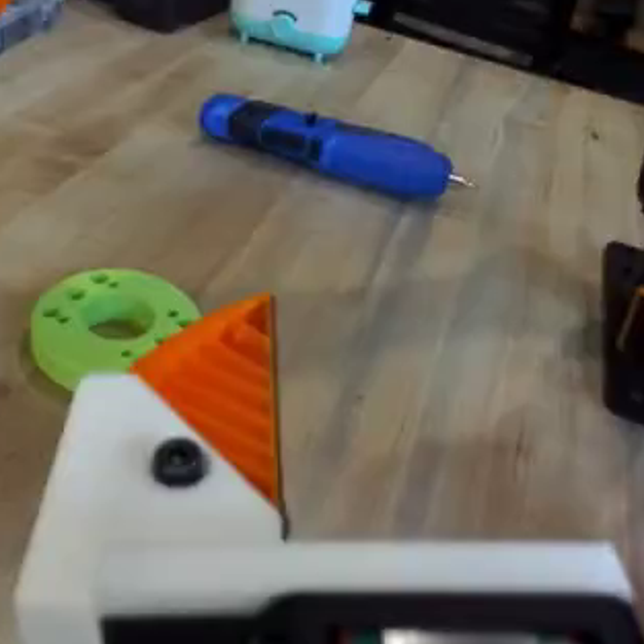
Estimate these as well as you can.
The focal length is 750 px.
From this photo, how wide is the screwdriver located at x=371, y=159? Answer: 1.7 inches
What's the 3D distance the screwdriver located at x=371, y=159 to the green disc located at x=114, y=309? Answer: 9.9 inches
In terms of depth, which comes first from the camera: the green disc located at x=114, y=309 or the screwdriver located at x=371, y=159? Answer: The green disc
